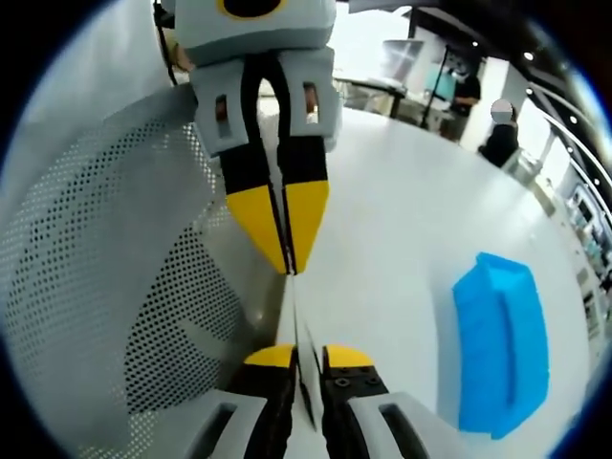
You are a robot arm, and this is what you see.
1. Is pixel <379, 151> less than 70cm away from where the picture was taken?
Yes
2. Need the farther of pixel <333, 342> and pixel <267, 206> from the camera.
Pixel <333, 342>
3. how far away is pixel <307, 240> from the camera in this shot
10.2cm
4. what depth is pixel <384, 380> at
11.8cm
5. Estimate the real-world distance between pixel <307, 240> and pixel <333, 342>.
8.3cm
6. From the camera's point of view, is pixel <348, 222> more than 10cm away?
Yes
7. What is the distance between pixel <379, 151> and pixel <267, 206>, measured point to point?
32.8cm
